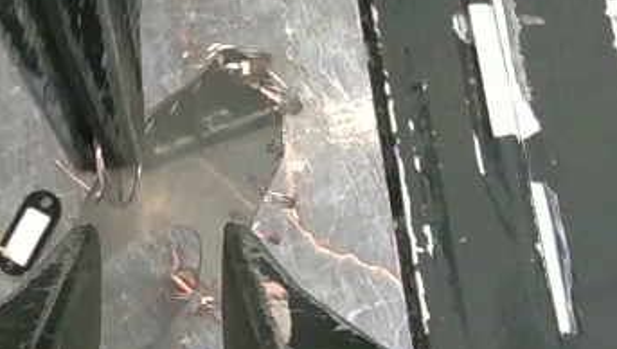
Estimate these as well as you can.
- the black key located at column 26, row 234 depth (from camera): 15.5 inches
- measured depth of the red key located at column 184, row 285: 15.5 inches
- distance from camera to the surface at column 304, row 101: 16.1 inches
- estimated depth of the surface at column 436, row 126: 16.0 inches
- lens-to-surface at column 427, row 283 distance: 15.4 inches
